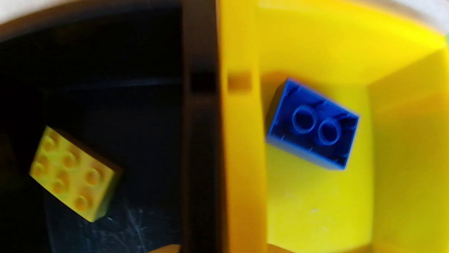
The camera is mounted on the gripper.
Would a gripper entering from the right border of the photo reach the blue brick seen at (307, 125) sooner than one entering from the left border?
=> Yes
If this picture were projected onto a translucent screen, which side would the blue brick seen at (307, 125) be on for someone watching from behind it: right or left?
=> Left
